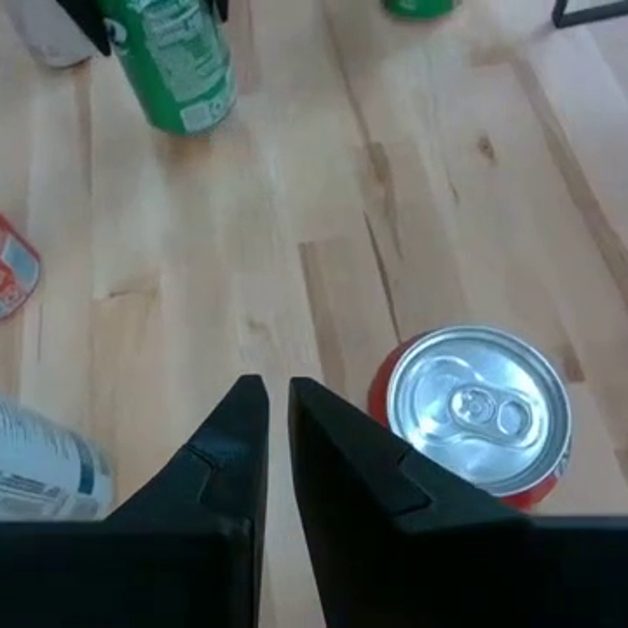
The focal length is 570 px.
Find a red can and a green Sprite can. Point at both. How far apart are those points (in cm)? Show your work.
Red can: pixel (468, 393), depth ≈ 17.6 cm
Green Sprite can: pixel (164, 32), depth ≈ 29.4 cm
Gap across the image ≈ 20.3 cm
Depth gap = 29.4 − 17.6 = 11.8 cm
Straight-line distance = √(gap across the image² + depth gap²) = √(20.3² + 11.8²) = 23.5 cm
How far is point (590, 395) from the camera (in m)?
0.286
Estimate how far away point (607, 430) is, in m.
0.278
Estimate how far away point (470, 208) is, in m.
0.339
